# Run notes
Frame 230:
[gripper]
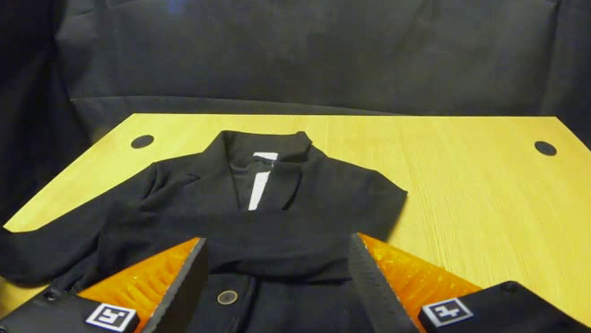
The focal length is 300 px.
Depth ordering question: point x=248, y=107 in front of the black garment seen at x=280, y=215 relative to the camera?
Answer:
no
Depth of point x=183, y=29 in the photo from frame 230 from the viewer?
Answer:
0.70 meters
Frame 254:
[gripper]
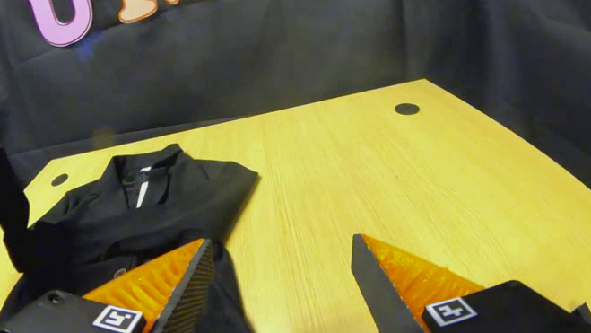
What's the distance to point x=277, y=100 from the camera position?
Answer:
0.78 meters
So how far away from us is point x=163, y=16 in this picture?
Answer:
0.63 meters
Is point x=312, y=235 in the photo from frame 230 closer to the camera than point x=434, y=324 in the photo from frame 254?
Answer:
no
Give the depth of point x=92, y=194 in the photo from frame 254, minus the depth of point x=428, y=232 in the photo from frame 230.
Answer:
0.15 meters
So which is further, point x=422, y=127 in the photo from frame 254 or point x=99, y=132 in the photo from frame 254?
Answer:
point x=99, y=132 in the photo from frame 254
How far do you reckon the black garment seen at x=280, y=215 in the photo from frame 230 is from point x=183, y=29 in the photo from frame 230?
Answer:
0.68 meters
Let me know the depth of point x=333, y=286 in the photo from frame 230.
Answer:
0.27 meters
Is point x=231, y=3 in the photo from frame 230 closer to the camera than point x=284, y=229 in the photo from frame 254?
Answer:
no
